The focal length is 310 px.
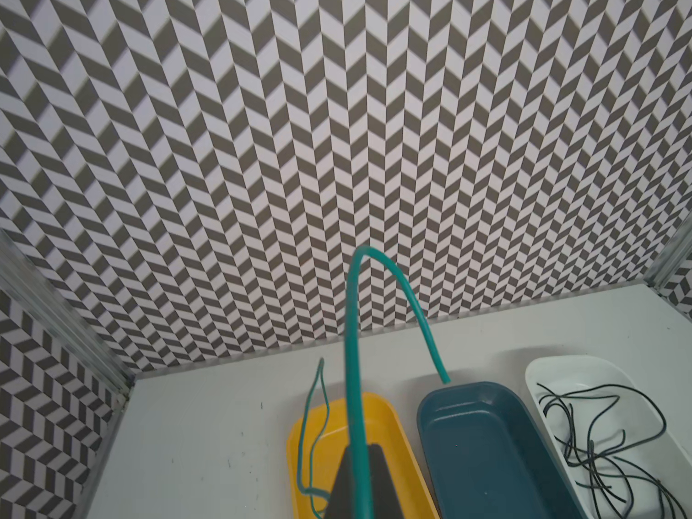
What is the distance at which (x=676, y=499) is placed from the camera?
1.189 feet

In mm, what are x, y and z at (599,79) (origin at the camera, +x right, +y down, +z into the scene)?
(347, -231, 429)

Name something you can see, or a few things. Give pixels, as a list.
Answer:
- teal cable (348,365)

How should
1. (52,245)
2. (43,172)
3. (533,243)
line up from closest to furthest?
(43,172)
(52,245)
(533,243)

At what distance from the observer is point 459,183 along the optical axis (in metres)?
0.496

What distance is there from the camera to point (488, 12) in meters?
0.374

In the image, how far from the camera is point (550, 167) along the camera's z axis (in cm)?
49.7

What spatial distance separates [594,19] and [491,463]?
0.568m

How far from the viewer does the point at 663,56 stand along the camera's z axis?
1.378 feet

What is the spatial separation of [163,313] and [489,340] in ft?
2.072

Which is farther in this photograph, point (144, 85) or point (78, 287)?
point (78, 287)

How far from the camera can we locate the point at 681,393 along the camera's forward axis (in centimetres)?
47.8

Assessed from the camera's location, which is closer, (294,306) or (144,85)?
(144,85)

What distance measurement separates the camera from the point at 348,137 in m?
0.441

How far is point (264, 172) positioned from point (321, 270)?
0.187 m

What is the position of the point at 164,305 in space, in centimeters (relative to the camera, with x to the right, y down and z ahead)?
(-32.5, 8.2, 56.3)

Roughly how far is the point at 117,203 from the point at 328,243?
0.314 m

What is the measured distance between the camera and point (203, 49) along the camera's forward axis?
1.224 feet
